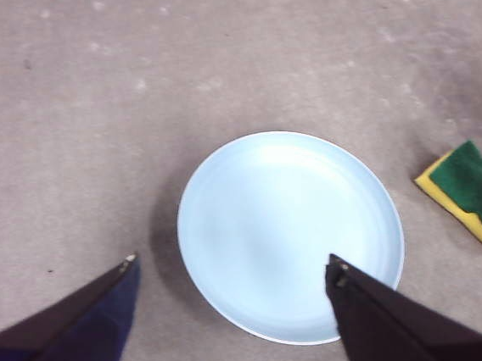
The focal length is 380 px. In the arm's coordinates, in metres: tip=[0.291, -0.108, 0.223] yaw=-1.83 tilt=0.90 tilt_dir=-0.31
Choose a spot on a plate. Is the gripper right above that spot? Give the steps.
Plate: pixel (290, 232)
Going straight down, the gripper lands at: (218, 358)
Offset right in the picture ≈ 0.068 m
Offset up in the picture ≈ 0.109 m
Picture right, in the arm's axes = (cos(yaw), sin(yaw)) = (cos(-1.83), sin(-1.83)) = (-0.256, -0.967)
Picture up, in the arm's axes = (-sin(yaw), cos(yaw)) = (0.967, -0.256)
Move = offset right * picture right + offset up * picture up = 0.068 * (-0.256, -0.967) + 0.109 * (0.967, -0.256) = (0.088, -0.094) m
Goal = tip + move = (0.291, -0.108) + (0.088, -0.094) = (0.379, -0.202) m
Length of the move = sqrt(0.088^2 + (-0.094)^2) = 0.129 m
Lined up (within 0.02 m)? 0.129 >= 0.02, so no
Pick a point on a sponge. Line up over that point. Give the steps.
Sponge: pixel (464, 191)
Going straight down, the gripper lands at: (218, 358)
Offset right in the picture ≈ 0.237 m
Offset up in the picture ≈ 0.146 m
Picture right, in the arm's axes = (cos(yaw), sin(yaw)) = (cos(-1.83), sin(-1.83)) = (-0.256, -0.967)
Picture up, in the arm's axes = (-sin(yaw), cos(yaw)) = (0.967, -0.256)
Move = offset right * picture right + offset up * picture up = 0.237 * (-0.256, -0.967) + 0.146 * (0.967, -0.256) = (0.081, -0.267) m
Goal = tip + move = (0.291, -0.108) + (0.081, -0.267) = (0.372, -0.375) m
Length of the move = sqrt(0.081^2 + (-0.267)^2) = 0.279 m
Lined up before the move (within 0.02 m)? 0.279 >= 0.02, so no
